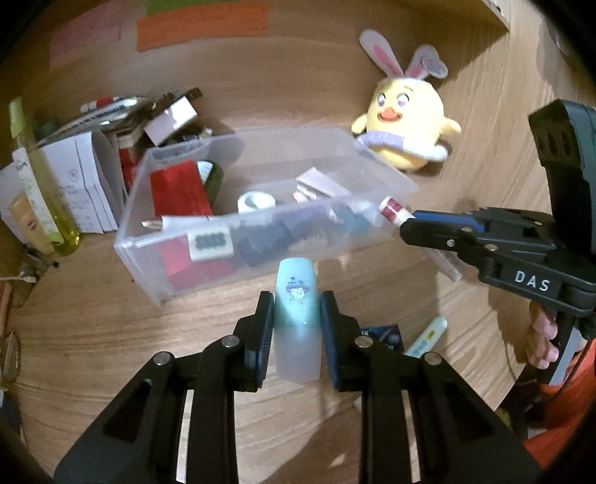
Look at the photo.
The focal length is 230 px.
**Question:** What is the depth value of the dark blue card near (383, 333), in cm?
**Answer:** Approximately 16.3 centimeters.

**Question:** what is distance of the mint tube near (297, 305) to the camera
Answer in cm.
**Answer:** Approximately 11.7 centimeters.

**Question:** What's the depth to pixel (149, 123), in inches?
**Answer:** Approximately 9.0 inches.

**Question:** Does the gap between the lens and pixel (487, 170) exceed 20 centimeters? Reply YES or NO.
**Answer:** YES.

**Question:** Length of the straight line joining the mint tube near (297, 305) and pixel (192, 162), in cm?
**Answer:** Approximately 19.6 centimeters.

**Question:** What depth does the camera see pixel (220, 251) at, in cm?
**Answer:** Approximately 15.9 centimeters.

